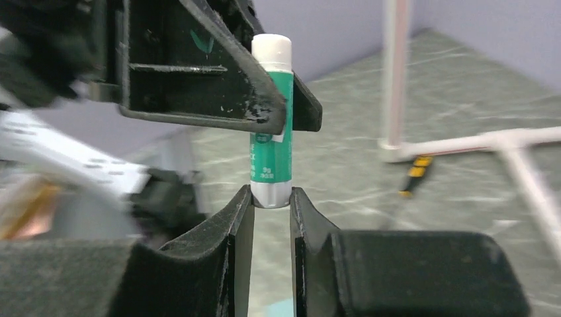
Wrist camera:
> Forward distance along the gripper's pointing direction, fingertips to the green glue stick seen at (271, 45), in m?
0.033
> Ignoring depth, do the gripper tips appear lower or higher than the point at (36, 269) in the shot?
higher
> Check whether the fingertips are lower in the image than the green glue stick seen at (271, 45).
yes
